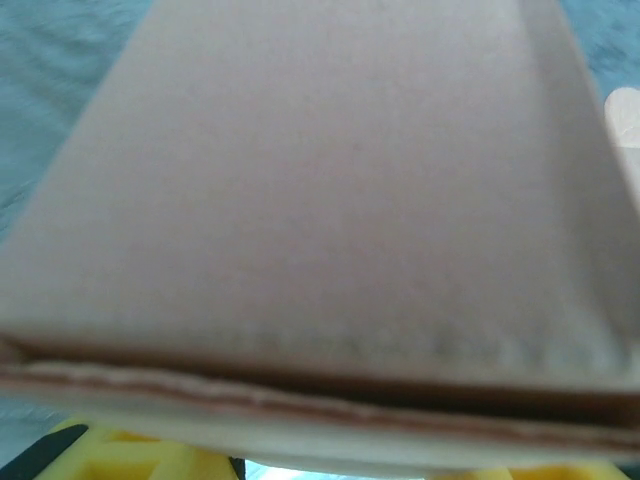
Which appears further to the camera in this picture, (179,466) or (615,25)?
(615,25)

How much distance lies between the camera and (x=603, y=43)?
51.8cm

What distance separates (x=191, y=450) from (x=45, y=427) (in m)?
0.101

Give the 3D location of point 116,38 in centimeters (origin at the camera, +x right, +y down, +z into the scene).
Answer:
(-9.5, -9.2, 17.6)

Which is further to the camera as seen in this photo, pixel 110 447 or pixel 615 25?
pixel 615 25

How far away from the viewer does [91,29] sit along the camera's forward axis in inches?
6.72

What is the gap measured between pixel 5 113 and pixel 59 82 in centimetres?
2.4

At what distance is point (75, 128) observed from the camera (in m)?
0.150

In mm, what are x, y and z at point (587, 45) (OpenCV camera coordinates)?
(357, -265, 528)

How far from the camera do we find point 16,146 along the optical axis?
5.60 inches

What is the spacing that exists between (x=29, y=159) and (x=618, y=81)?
660mm

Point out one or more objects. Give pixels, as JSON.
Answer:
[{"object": "paper box", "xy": [320, 200]}]

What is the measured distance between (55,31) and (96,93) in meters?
0.032

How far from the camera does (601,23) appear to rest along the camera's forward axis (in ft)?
1.674

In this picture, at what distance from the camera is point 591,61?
532 millimetres

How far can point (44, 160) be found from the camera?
146 millimetres

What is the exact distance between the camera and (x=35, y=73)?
153 millimetres
